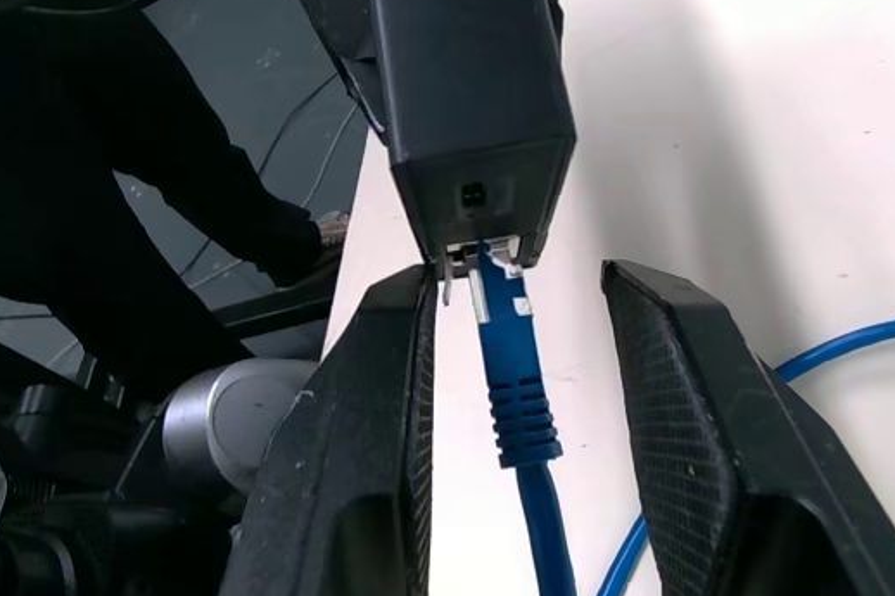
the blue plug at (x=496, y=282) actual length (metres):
0.031
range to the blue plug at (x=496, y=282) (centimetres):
10.7
